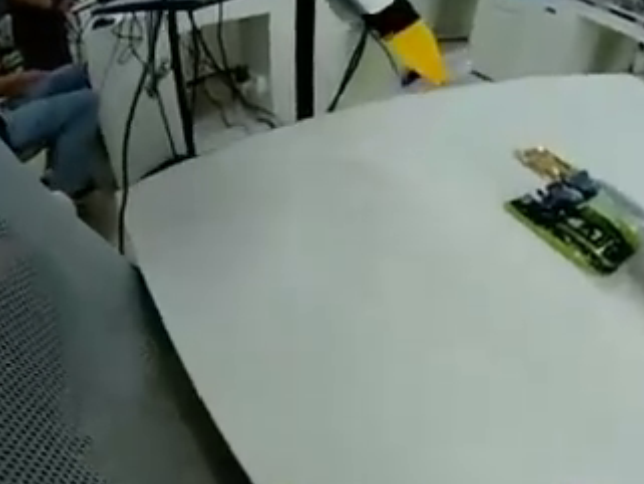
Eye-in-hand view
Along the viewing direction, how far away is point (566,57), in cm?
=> 227.0
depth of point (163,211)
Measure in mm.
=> 368
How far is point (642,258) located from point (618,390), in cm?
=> 12.9
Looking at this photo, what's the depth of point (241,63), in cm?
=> 213.4
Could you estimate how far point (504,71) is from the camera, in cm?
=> 265.7
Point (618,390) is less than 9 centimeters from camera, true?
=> nope
